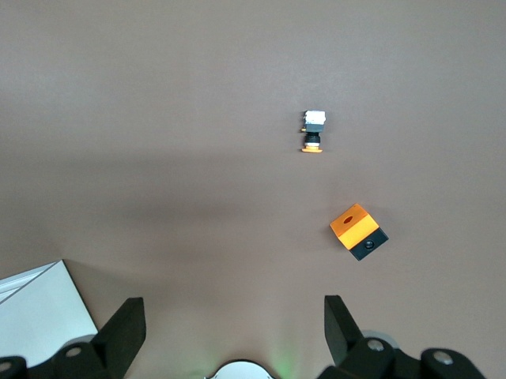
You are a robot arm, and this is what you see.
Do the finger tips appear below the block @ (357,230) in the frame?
Yes.
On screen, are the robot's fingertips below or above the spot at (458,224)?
In the frame, the robot's fingertips are below the spot at (458,224).
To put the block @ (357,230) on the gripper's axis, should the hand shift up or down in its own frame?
To aim directly at the block @ (357,230), the end effector must shift, in its own frame, down.
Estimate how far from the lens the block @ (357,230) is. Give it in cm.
The camera is 56.1 centimeters from the block @ (357,230).
